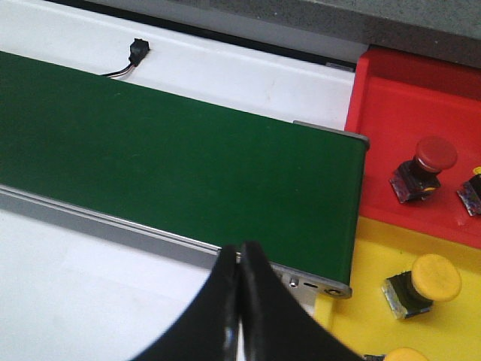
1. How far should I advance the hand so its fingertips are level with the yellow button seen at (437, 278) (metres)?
0.146
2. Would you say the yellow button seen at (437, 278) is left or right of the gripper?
right
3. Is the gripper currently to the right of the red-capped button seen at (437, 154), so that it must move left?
no
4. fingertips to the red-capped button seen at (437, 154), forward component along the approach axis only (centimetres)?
23.8
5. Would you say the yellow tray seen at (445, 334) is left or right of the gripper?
right
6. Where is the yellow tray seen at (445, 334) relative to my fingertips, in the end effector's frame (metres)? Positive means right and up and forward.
(0.184, -0.185, 0.169)
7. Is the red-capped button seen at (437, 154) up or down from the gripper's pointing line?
down
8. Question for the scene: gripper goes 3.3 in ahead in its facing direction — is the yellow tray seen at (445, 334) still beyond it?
yes
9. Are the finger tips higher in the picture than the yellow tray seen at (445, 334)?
yes
